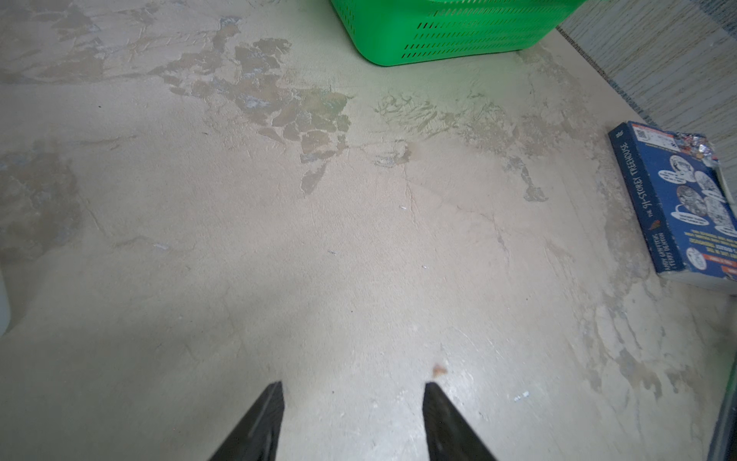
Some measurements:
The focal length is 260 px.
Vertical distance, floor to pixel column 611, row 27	2.9 centimetres
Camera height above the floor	19.6 centimetres
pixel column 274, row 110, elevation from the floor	0.0 centimetres
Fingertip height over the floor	9.3 centimetres
